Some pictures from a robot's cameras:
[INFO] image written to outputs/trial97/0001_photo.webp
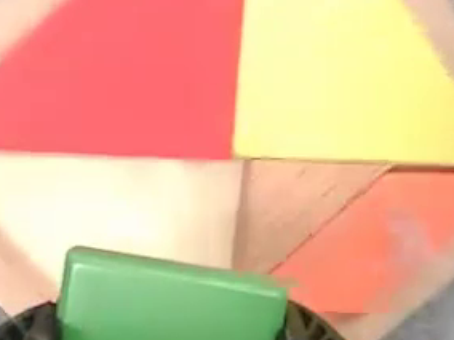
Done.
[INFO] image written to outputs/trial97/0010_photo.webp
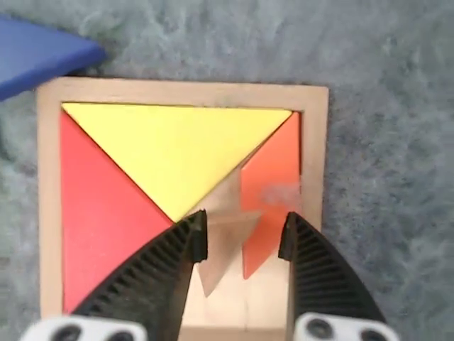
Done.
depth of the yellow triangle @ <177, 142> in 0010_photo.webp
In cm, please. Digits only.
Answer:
13.8
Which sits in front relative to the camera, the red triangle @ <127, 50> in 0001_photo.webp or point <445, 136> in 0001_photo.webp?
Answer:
red triangle @ <127, 50> in 0001_photo.webp
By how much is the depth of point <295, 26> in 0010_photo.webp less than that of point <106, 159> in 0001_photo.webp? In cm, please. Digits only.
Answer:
2.6
